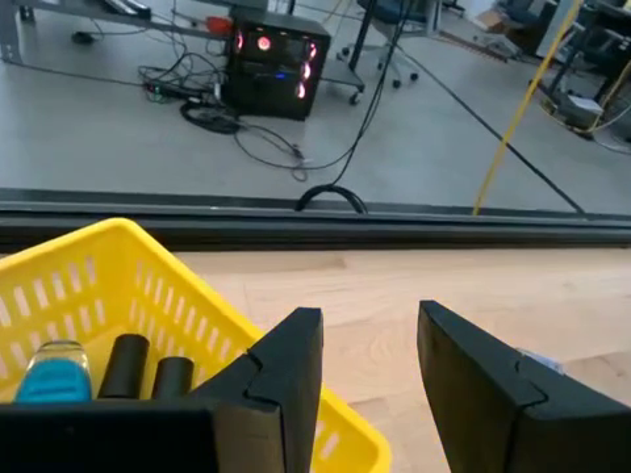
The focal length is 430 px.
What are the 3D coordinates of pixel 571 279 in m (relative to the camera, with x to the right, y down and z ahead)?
(0.224, 0.037, 0.363)

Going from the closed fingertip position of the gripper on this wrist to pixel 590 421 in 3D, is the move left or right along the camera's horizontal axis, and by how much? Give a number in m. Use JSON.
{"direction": "right", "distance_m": 0.016}

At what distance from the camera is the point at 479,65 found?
479.3 centimetres

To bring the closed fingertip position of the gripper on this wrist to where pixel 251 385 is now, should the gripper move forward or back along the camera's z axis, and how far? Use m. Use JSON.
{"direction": "back", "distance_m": 0.045}

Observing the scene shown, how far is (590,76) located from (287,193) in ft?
13.79

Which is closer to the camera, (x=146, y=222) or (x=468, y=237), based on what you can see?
(x=146, y=222)

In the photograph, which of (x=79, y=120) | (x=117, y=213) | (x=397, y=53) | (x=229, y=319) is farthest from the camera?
(x=397, y=53)

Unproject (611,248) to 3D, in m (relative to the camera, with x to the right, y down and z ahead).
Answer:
(0.307, 0.013, 0.427)

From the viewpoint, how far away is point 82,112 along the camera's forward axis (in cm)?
194.5

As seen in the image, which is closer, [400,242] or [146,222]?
[146,222]

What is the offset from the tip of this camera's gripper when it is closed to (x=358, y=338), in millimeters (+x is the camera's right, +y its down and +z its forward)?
(12, 40, 142)

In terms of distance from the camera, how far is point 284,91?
2.38 m

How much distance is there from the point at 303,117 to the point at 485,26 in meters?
3.92

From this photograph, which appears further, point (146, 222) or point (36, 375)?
point (146, 222)

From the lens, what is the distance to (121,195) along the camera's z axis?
5.257 ft

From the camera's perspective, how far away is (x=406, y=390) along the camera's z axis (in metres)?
0.23

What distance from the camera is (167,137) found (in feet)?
6.52

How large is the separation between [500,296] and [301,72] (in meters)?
2.24

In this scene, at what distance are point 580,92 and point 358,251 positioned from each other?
5.12m

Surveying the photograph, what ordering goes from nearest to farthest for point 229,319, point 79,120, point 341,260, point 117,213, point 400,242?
point 229,319, point 117,213, point 341,260, point 400,242, point 79,120

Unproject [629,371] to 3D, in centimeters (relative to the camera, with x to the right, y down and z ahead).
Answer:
(22.3, 9.6, 29.2)

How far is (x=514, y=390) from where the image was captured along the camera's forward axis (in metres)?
0.06

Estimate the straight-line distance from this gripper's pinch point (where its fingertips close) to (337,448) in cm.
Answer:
7.2

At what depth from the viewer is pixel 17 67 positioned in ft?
6.85

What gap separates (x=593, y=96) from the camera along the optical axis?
431.8cm

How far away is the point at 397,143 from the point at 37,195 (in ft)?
6.25

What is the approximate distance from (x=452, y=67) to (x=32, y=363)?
483.5 cm
